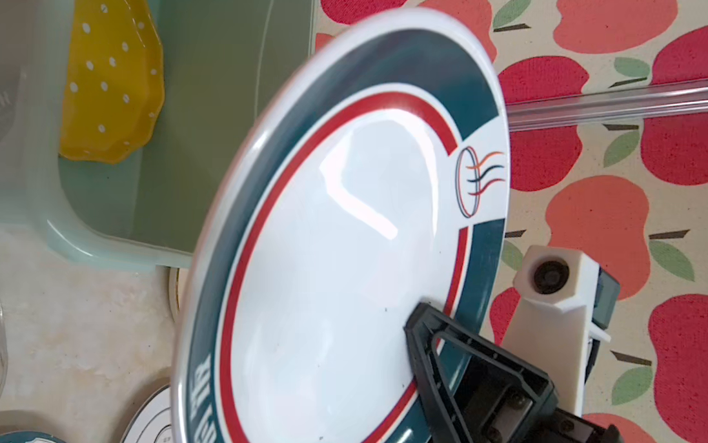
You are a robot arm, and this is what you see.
1. I want to know how far the spot at pixel (40, 37) is from the camera. Measure in cm. Answer in JSON.
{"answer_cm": 16.2}
2. Can you tell how far the spot at pixel (166, 70) is from the camera? Measure in cm. Answer in JSON.
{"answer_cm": 46.0}
3. checking depth order, the spot at pixel (253, 155) or the spot at pixel (390, 179) nearer the camera? Answer in JSON.
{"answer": "spot at pixel (253, 155)"}
4. Let me know the depth of the spot at pixel (92, 102). Measure in cm. Answer in JSON.
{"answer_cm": 37.0}
5. Quick one: depth of the spot at pixel (276, 197)? Measure in cm. Answer in JSON.
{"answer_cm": 11.9}
6. What depth would a depth sensor at the camera report for the spot at pixel (483, 431)? Measure in cm. Answer in JSON.
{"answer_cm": 22.2}
